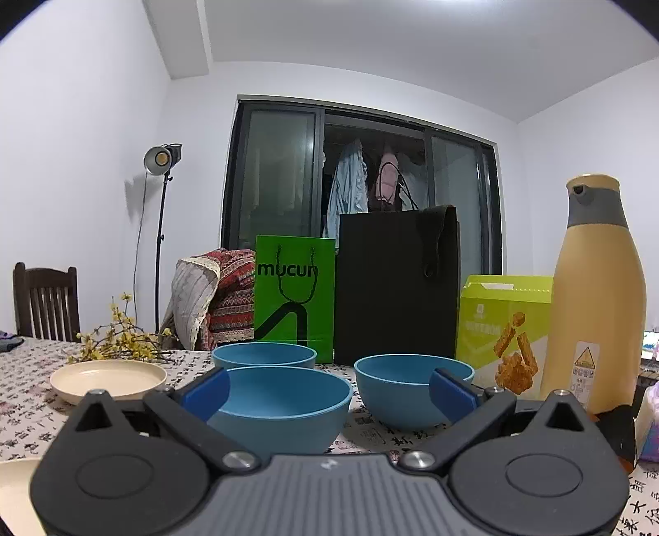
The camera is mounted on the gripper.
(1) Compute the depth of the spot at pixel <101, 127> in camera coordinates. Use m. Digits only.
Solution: 1.096
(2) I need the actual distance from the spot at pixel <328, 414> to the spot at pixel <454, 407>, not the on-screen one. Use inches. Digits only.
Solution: 5.5
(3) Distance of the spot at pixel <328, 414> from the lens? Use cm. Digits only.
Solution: 23.2
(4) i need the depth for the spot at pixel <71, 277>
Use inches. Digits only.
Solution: 39.8
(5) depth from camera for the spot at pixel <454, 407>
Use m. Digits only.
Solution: 0.110
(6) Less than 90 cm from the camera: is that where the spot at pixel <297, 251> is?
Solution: Yes.
